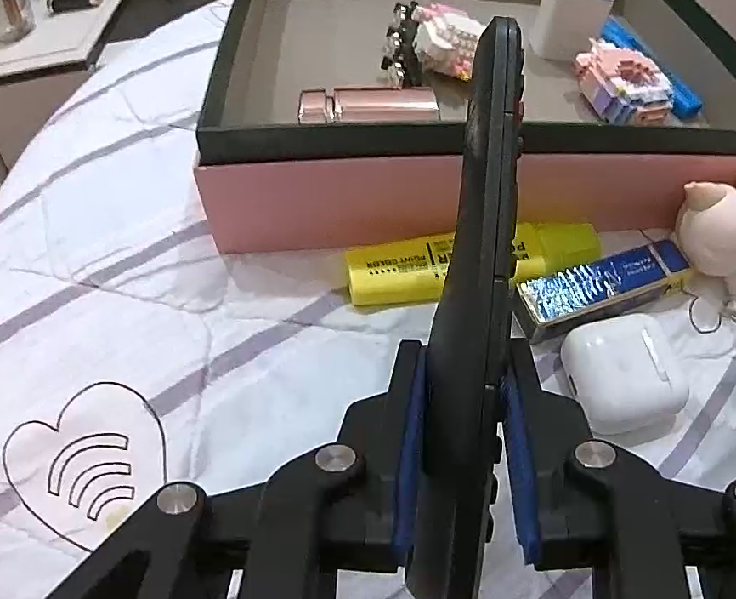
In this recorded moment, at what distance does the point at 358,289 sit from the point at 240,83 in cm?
11.8

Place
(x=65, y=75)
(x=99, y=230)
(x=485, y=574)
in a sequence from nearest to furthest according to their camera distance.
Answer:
(x=485, y=574) < (x=99, y=230) < (x=65, y=75)

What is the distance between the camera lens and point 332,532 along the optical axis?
2.88 inches

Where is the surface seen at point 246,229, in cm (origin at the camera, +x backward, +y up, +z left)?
(-19.3, 2.5, 4.6)

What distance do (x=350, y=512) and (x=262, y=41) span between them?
278 mm

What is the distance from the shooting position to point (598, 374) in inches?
6.39

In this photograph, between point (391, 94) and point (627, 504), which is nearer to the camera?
point (627, 504)

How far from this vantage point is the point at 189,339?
182 millimetres

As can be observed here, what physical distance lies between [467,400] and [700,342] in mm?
142

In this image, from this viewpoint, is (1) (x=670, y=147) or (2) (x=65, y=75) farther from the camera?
(2) (x=65, y=75)

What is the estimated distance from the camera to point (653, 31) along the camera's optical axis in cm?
29.8

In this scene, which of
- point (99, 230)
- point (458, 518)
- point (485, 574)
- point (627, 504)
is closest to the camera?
point (627, 504)

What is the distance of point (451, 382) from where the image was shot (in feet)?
0.344

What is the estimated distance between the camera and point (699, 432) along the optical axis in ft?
0.535

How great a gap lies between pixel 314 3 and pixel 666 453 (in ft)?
1.069

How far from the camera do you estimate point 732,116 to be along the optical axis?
0.237 m

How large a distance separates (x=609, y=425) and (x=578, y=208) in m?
0.089

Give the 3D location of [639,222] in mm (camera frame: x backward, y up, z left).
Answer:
(-209, 32, -120)

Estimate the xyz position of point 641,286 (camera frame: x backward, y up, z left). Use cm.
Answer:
(-18.6, 0.3, -10.6)

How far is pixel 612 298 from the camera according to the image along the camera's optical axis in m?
0.183

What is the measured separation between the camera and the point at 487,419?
102mm

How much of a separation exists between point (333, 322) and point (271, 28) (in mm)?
204

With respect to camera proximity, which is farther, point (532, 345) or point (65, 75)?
point (65, 75)
